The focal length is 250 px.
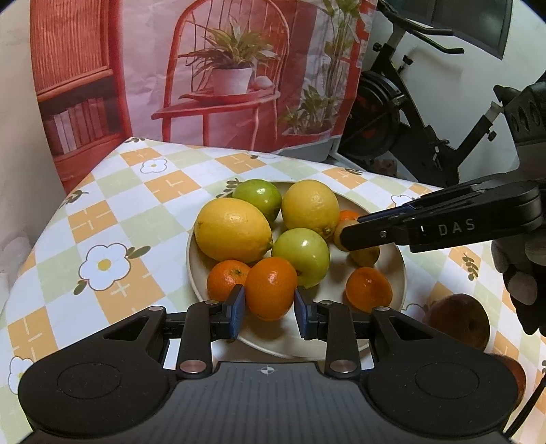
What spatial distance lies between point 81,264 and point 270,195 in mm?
200

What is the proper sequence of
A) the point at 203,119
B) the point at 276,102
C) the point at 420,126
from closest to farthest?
1. the point at 203,119
2. the point at 276,102
3. the point at 420,126

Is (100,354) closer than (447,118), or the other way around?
(100,354)

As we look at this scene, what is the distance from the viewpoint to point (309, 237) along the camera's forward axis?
195 millimetres

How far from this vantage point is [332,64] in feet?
2.86

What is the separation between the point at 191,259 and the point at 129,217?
116 mm

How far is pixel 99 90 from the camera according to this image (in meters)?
0.41

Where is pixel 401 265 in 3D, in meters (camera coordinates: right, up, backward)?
(0.127, -0.033, -0.219)

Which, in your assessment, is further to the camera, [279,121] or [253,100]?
[279,121]

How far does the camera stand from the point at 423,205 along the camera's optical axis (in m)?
0.19

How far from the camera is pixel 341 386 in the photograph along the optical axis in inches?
2.04

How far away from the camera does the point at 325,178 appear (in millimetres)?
362

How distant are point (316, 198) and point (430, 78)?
56.51 inches

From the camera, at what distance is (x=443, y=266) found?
0.856ft

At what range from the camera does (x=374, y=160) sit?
1382 mm

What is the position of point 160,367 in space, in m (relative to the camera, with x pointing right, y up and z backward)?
(-0.029, -0.036, -0.056)

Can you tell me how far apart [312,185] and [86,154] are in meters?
0.56

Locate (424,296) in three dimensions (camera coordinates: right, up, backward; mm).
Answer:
(166, -70, -228)

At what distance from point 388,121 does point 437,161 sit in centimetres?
32.1

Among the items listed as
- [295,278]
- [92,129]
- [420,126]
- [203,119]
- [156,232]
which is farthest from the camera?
[420,126]

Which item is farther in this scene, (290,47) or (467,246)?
(290,47)

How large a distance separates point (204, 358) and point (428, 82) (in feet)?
5.24

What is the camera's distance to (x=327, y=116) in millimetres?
1068
